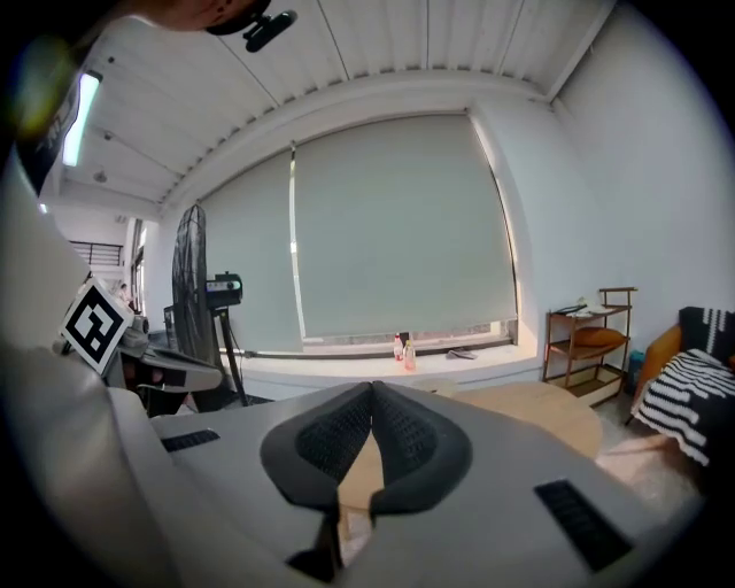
Please compute the straight-line distance between pixel (515, 237) and pixel (503, 229).
A. 0.4 feet
B. 0.7 feet
C. 1.1 feet
D. 1.7 feet
A
Estimate the distance between the camera and pixel (270, 215).
A. 47.2 feet
B. 22.9 feet
C. 11.1 feet
D. 5.4 feet
D
Which one is deeper in the image, pixel (480, 272) or pixel (294, 225)?
A. pixel (480, 272)
B. pixel (294, 225)
B
Does the camera see pixel (308, 346) from a shorter distance than pixel (503, 229)?
A. No
B. Yes
A
